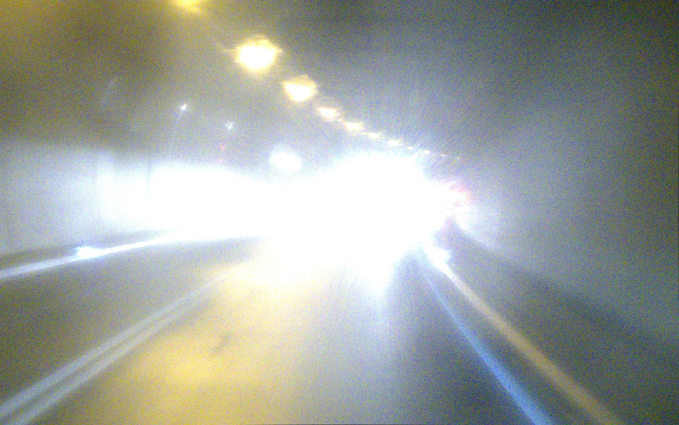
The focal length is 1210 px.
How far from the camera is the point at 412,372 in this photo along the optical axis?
10.4 meters

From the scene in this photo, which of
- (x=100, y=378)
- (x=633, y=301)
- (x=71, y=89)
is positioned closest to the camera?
(x=100, y=378)

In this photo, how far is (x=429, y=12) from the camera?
24242mm

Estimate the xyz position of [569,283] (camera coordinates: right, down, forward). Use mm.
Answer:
(3074, 996, 16058)

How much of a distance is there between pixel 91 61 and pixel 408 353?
19.6m

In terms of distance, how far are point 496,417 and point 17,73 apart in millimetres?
18674

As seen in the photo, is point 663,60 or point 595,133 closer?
point 663,60

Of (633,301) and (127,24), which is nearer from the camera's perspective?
(633,301)

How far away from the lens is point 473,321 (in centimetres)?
1430

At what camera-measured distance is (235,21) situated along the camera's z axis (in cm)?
2438

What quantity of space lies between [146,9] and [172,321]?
10.1 metres

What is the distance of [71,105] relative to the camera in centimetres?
2918

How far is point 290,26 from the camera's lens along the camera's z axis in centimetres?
2616

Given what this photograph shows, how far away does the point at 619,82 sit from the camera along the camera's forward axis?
1368 centimetres

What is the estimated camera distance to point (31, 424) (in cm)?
793

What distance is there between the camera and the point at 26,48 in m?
24.8

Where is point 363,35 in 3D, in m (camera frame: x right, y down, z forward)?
(0.60, -3.91, 27.76)

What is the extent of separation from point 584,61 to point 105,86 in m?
18.1

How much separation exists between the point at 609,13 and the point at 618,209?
87.1 inches

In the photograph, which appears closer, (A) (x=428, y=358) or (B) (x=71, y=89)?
(A) (x=428, y=358)

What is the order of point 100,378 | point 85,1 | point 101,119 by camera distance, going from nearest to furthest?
point 100,378 < point 85,1 < point 101,119

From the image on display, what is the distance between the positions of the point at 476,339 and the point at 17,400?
17.6ft

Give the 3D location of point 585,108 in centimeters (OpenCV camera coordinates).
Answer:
(329, -130, 1607)
